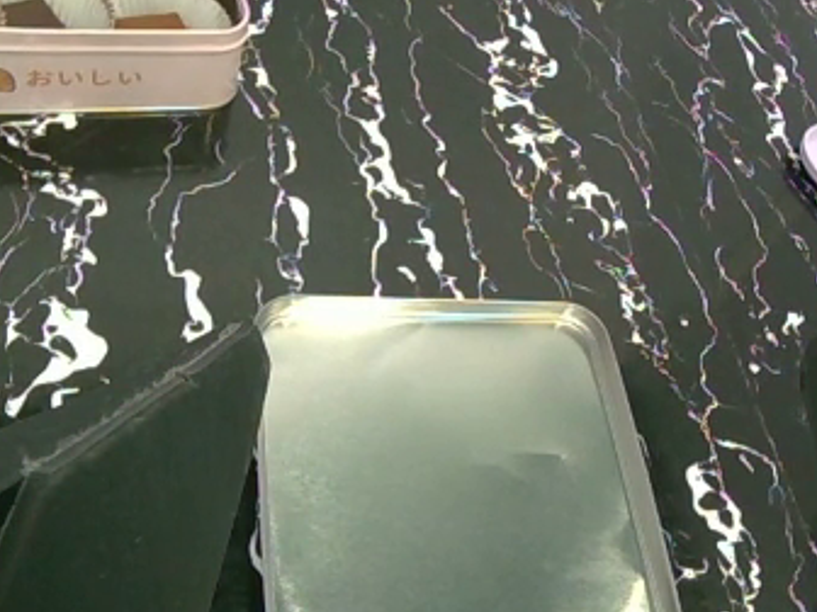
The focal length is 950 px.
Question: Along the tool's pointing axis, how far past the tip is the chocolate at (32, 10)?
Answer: about 0.318 m

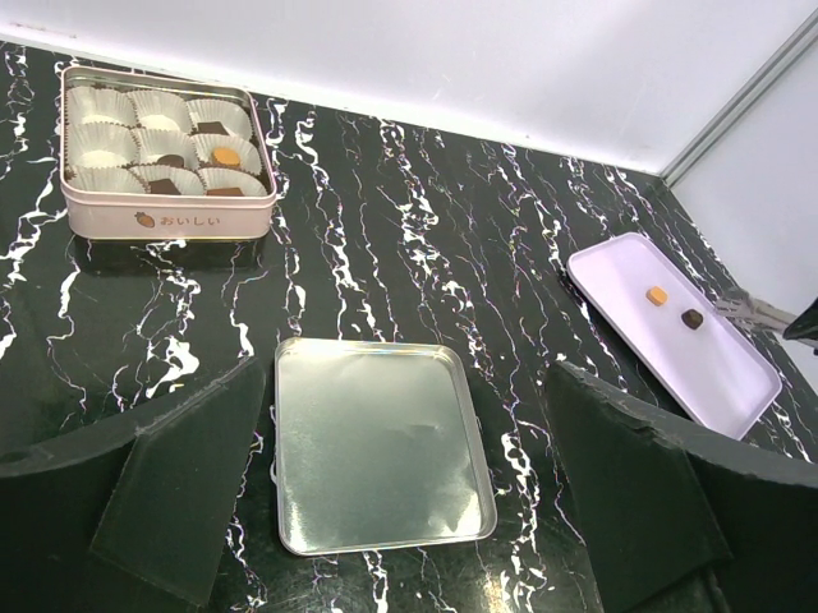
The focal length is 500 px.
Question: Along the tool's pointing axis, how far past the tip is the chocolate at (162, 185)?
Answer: about 0.324 m

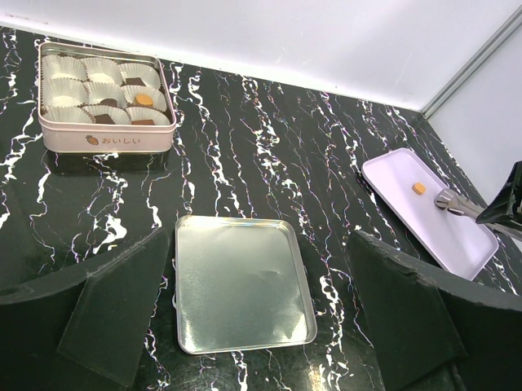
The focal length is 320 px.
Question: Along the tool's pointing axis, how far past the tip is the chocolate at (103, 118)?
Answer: about 0.324 m

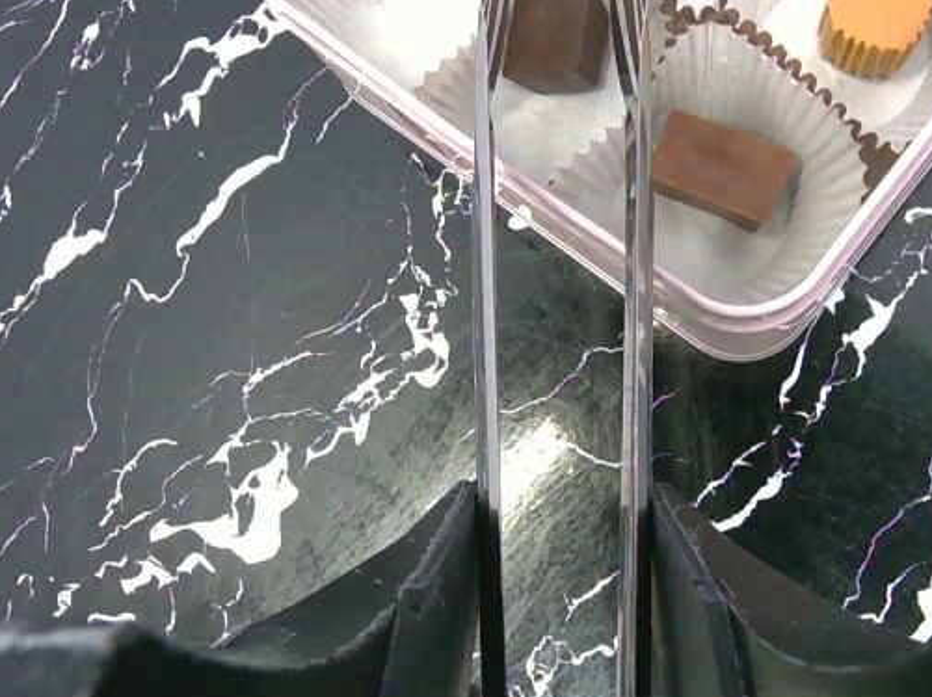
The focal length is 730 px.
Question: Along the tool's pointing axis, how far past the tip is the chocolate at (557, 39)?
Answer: about 0.126 m

